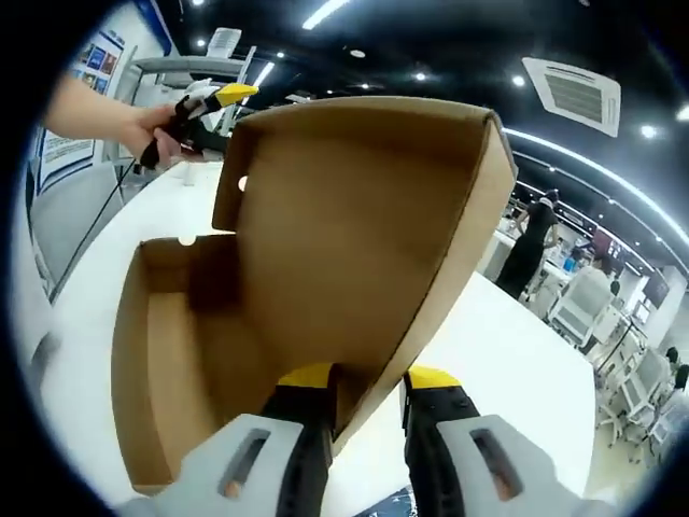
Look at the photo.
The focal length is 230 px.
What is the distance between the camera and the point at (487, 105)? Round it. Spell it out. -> Two hundred fifty-five centimetres.
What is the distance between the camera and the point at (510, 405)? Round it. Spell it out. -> Twenty-five centimetres.
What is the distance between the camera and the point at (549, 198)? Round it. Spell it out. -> One hundred seventy-nine centimetres.
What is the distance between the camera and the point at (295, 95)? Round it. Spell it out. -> Four hundred twenty-six centimetres.
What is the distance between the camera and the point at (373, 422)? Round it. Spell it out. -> Twenty centimetres.
